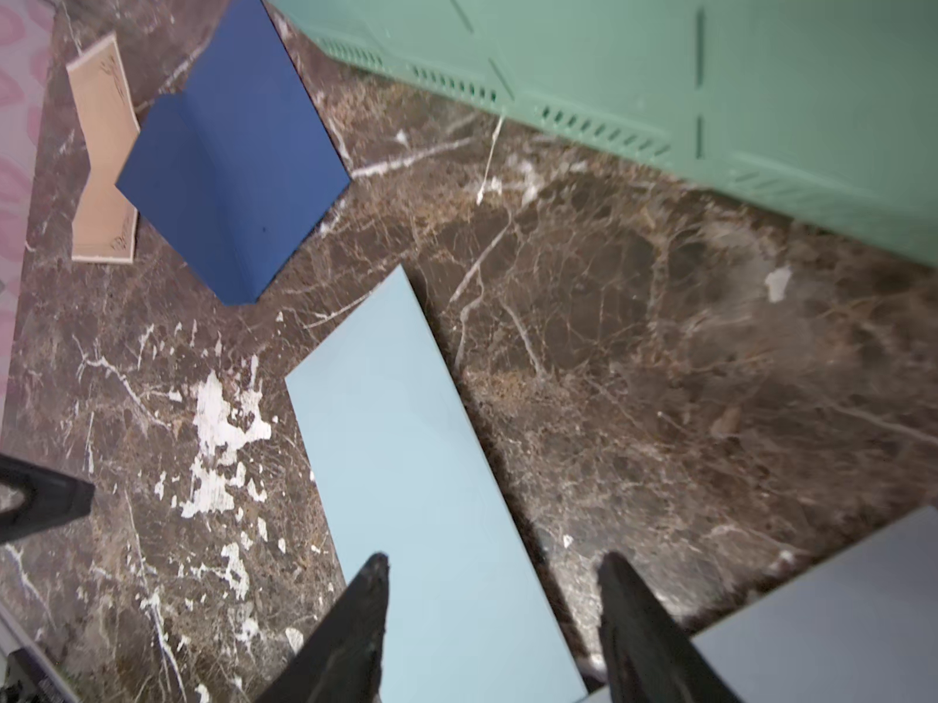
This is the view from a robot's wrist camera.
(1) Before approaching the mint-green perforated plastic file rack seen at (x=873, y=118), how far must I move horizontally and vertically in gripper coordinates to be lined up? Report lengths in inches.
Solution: Right by 3.2 inches / up by 3.6 inches.
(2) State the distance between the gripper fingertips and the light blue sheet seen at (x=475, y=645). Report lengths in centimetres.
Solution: Around 10.9 centimetres.
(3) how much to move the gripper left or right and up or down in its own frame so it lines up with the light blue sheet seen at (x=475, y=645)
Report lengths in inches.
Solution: Left by 0.3 inches / down by 4.0 inches.
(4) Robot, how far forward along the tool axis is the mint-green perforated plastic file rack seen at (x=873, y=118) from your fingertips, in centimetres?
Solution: Around 3.3 centimetres.
